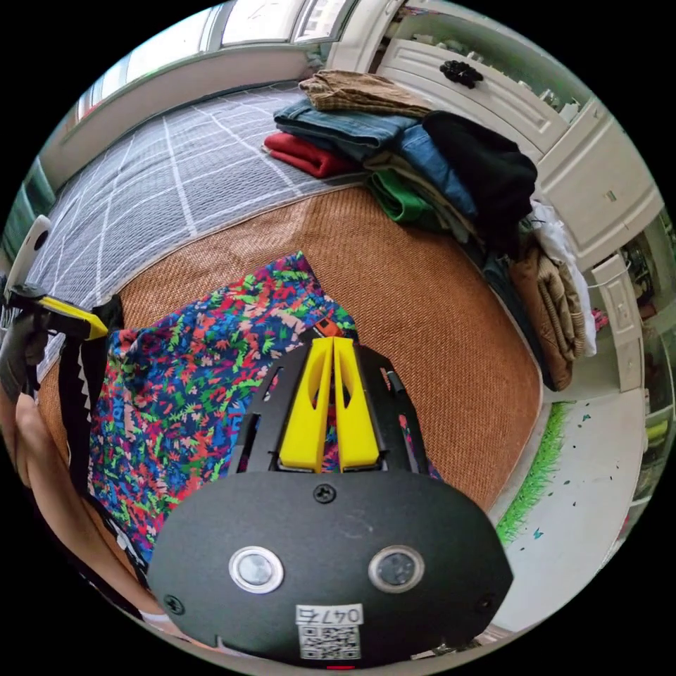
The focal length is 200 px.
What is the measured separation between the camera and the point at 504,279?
38.0 cm

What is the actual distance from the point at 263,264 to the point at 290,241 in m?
0.07

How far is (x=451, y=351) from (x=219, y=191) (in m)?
0.62

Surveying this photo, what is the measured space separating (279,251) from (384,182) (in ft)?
0.94

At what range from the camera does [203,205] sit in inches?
12.38

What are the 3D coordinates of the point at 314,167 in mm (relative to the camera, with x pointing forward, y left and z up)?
(382, 64, 439)

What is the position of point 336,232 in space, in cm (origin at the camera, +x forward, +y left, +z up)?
(36.1, 0.7, 22.1)

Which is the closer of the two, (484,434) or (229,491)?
(229,491)

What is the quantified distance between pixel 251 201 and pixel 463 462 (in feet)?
2.25

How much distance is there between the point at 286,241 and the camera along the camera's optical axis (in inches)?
12.94

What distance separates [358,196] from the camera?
398 mm

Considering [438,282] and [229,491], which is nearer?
[229,491]

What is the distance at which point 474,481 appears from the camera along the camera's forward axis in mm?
287

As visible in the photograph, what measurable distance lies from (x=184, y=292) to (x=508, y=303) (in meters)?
0.72

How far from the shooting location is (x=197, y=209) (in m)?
0.31

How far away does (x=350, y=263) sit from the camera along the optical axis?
1.133 feet

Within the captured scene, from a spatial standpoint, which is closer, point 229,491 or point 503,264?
point 229,491

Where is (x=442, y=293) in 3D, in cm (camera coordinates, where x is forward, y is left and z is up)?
(37.6, -21.5, 10.2)

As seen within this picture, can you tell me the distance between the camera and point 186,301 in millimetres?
259

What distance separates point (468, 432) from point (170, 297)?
23.07 inches

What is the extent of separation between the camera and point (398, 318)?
33.8 centimetres
